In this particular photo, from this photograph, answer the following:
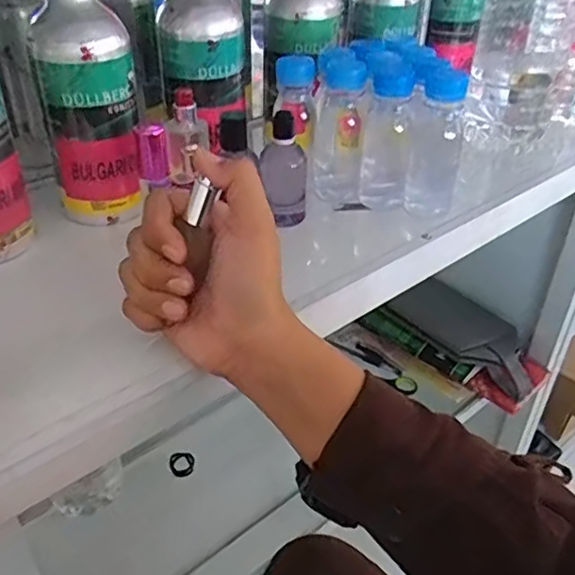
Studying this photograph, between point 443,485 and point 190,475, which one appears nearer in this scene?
point 443,485

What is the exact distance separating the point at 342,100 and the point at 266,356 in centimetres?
25.4

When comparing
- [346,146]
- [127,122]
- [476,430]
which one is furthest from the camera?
[476,430]

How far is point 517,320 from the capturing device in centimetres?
88.5

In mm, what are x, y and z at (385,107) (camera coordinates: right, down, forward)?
(79, -145, 482)

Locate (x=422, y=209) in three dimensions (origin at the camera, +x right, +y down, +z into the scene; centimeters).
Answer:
(11.8, -6.8, 52.1)

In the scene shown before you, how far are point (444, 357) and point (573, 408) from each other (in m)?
0.49

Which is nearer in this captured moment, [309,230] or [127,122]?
[127,122]

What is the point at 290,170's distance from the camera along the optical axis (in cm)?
48.4

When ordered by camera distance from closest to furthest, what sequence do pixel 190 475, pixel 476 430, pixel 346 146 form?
1. pixel 346 146
2. pixel 190 475
3. pixel 476 430

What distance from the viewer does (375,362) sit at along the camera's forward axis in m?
0.89

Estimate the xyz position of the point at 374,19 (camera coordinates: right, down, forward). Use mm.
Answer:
(87, -269, 600)

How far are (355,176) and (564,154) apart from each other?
0.28 m

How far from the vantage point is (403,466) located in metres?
0.34

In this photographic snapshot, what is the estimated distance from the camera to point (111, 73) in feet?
1.43

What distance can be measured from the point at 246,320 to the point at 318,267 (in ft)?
0.85

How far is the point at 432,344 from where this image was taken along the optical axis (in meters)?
0.84

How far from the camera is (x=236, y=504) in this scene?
73.0 centimetres

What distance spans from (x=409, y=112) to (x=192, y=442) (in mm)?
479

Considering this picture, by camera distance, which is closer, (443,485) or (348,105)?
(443,485)

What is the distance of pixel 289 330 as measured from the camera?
1.121ft

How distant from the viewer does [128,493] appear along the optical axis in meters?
0.72

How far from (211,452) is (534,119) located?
0.53 metres
